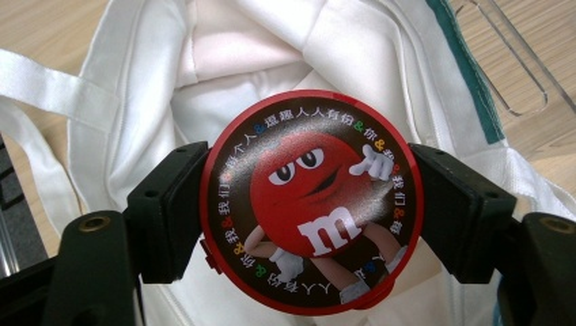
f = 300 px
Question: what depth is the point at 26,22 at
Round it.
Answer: 28 centimetres.

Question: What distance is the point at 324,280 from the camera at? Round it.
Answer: 8 centimetres.

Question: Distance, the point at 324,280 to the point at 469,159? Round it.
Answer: 11 centimetres.

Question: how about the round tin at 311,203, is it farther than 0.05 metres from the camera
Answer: Yep.

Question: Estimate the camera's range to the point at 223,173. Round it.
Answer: 9 centimetres.

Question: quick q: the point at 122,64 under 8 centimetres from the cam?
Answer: Nope.

